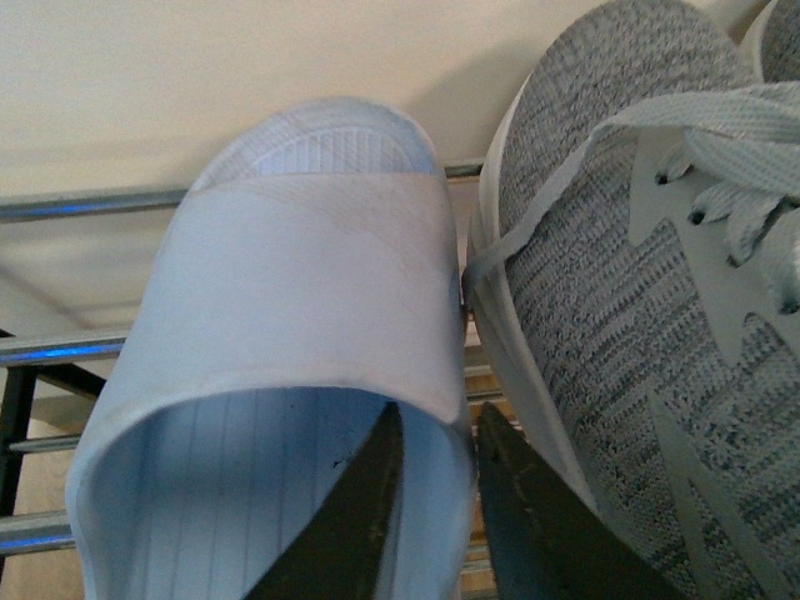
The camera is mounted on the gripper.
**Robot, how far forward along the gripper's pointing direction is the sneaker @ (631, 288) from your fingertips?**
2.0 centimetres.

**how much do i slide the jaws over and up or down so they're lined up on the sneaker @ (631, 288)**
Right: 4.2 centimetres; up: 1.9 centimetres.

